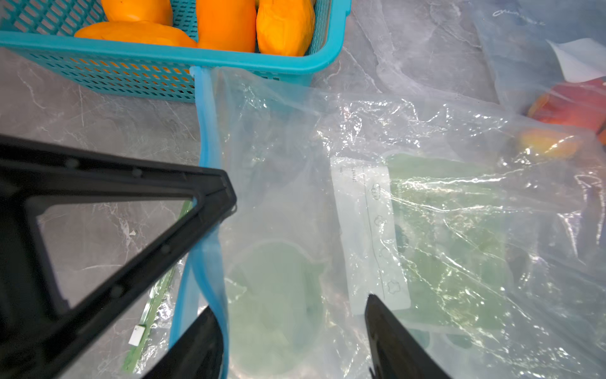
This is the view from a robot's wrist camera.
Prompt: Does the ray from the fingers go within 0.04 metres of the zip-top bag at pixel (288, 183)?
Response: Yes.

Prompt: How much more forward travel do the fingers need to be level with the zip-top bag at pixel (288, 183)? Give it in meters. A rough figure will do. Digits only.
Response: 0.15

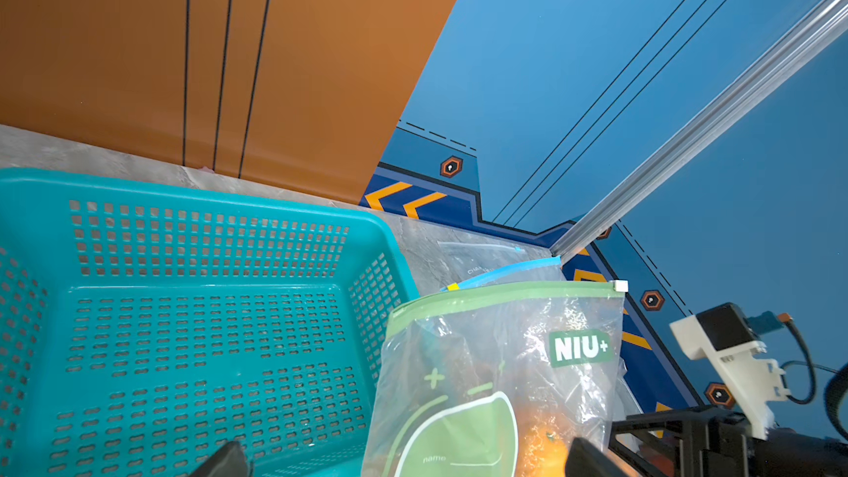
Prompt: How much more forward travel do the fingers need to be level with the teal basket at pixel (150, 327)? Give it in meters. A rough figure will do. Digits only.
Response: 0.20

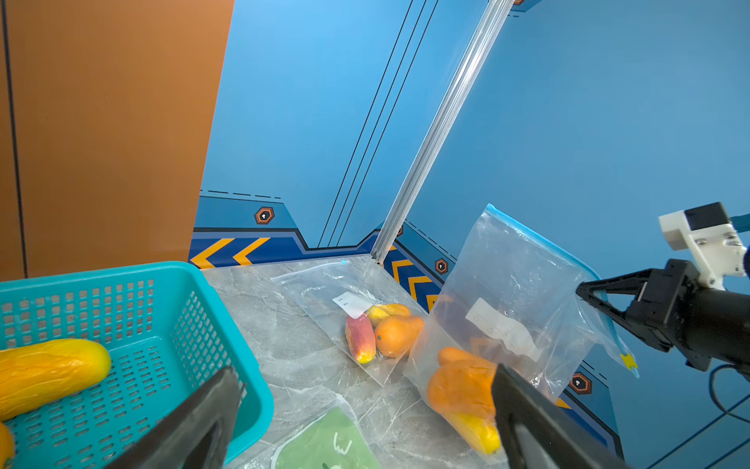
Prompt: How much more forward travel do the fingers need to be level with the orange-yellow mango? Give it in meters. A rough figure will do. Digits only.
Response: 0.18

